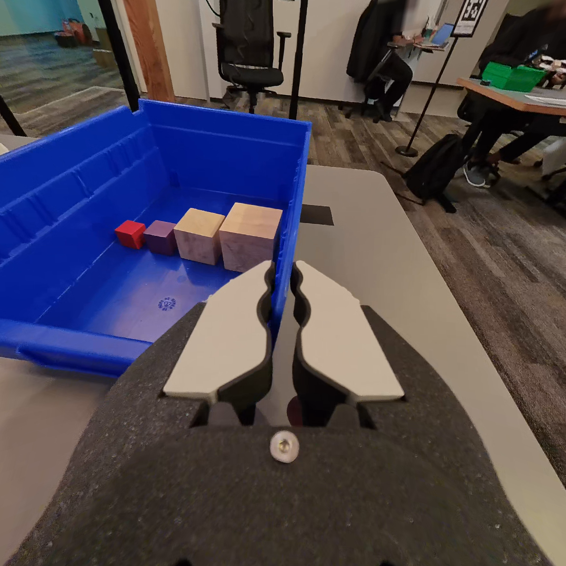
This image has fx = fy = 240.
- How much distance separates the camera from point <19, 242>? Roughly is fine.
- around 18 centimetres
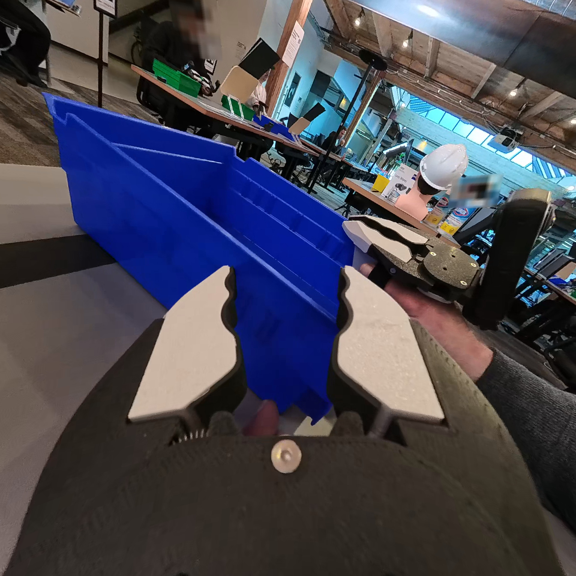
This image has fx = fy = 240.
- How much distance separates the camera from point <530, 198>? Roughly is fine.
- around 17 centimetres
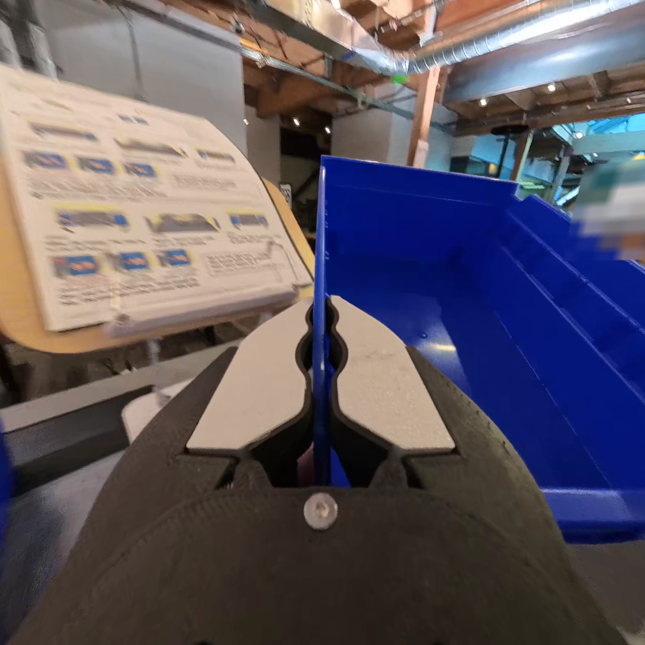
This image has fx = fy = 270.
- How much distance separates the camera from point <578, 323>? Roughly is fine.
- around 20 centimetres
